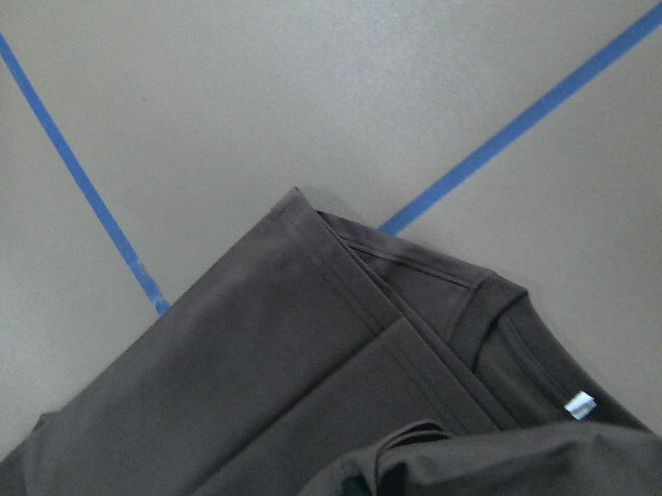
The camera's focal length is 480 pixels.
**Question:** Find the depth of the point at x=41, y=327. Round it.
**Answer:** Looks like 0.35 m.

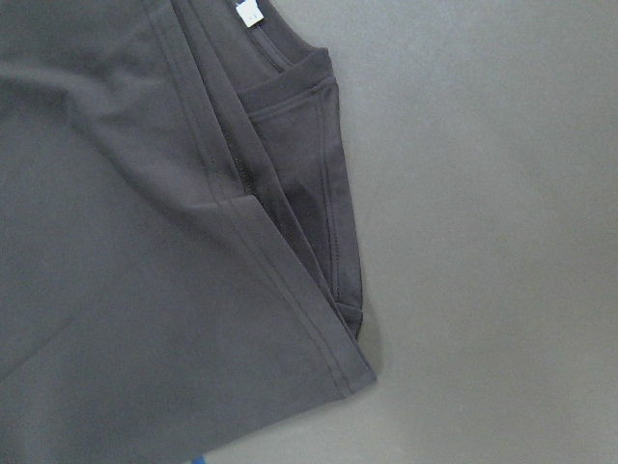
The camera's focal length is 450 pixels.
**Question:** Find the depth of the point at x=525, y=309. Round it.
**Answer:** Looks like 0.23 m.

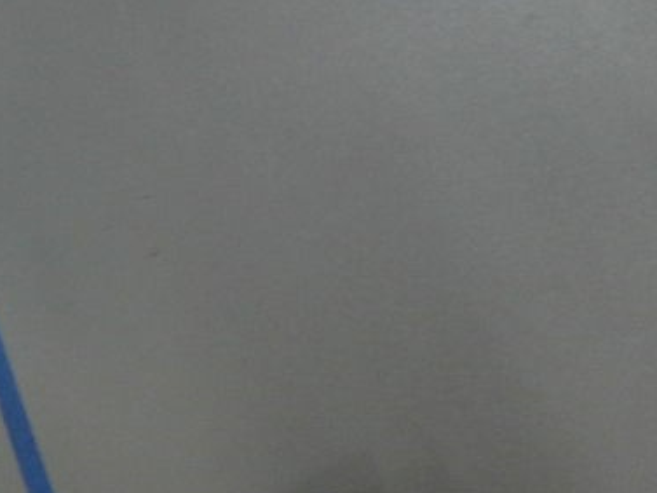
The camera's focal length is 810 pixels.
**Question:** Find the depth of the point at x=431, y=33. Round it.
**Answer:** Looks like 0.27 m.

